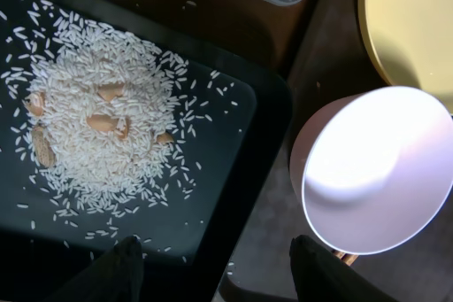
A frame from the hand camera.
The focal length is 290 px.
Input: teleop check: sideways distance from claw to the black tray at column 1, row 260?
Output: left: 14.4 cm
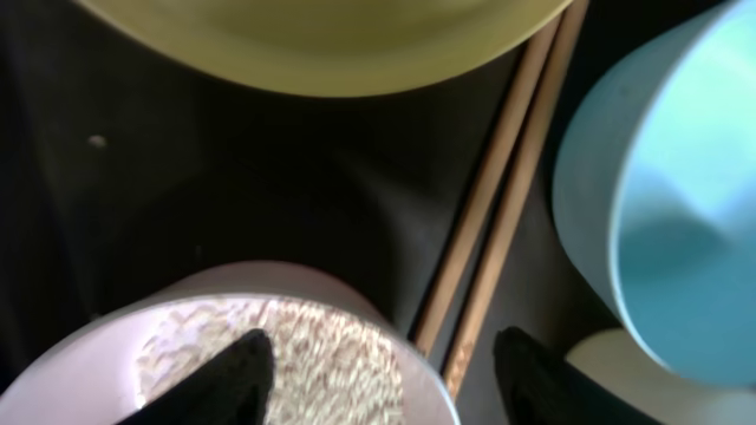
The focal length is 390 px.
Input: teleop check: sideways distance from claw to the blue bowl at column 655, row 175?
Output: right: 10.4 cm
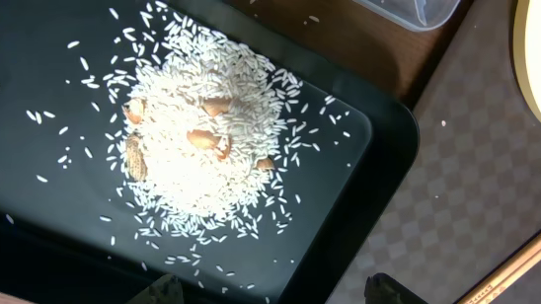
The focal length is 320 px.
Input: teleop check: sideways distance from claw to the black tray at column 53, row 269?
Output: left: 13.3 cm
